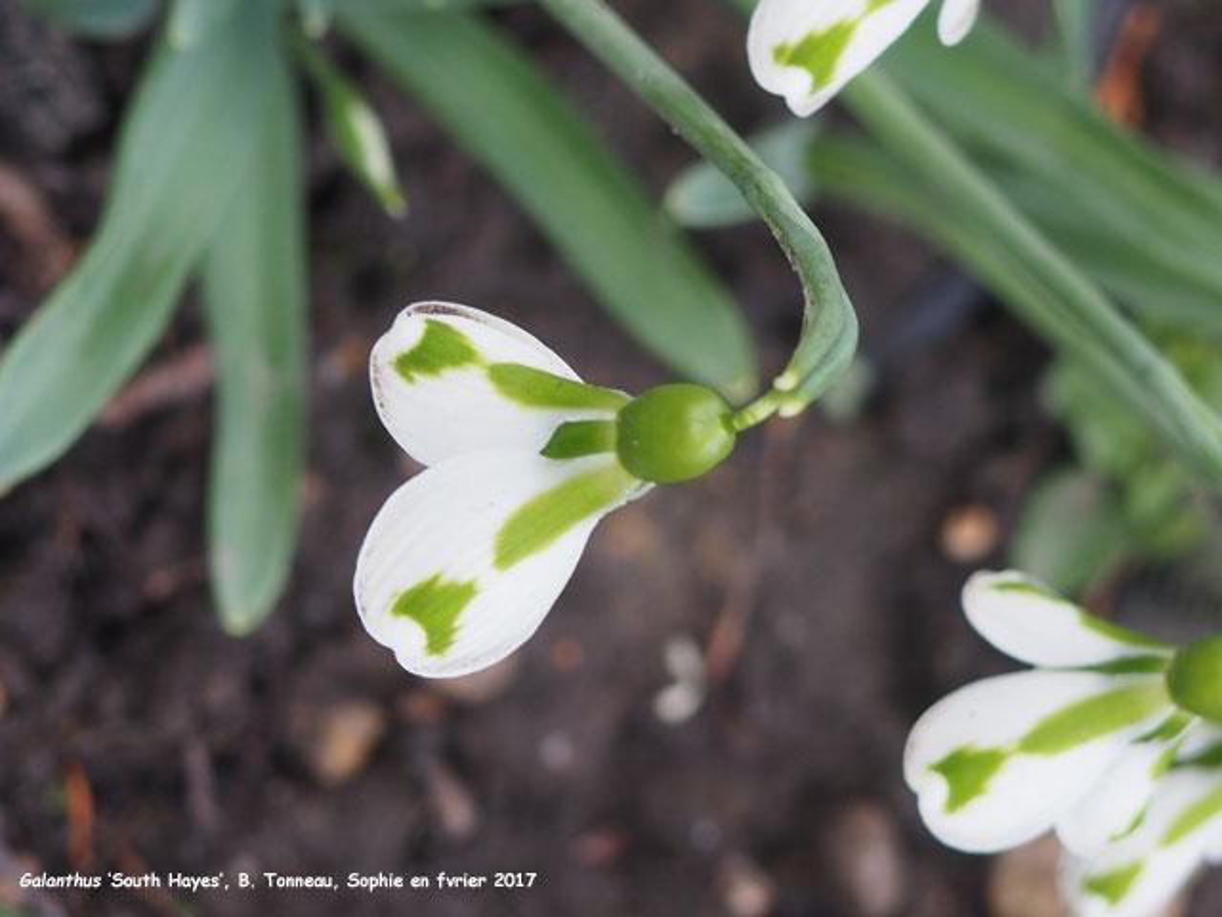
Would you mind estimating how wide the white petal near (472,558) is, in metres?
approx. 0.014 m
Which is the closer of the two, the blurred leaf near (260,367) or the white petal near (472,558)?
the white petal
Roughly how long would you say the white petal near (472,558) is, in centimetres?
approx. 2.2 cm
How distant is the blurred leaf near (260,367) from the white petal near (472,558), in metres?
approx. 0.099 m
